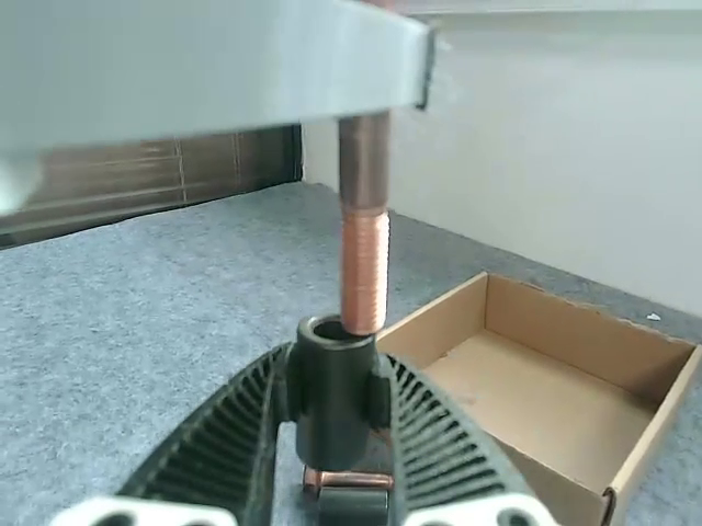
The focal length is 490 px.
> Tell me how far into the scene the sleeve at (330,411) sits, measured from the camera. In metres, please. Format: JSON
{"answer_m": 0.113}
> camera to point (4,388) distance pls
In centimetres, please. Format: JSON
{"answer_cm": 34.1}
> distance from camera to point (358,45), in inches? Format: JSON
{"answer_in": 2.6}
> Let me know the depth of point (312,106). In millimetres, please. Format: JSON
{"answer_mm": 62}
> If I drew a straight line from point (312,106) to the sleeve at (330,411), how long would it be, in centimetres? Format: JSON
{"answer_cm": 7.4}
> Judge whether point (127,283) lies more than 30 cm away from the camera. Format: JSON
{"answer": true}
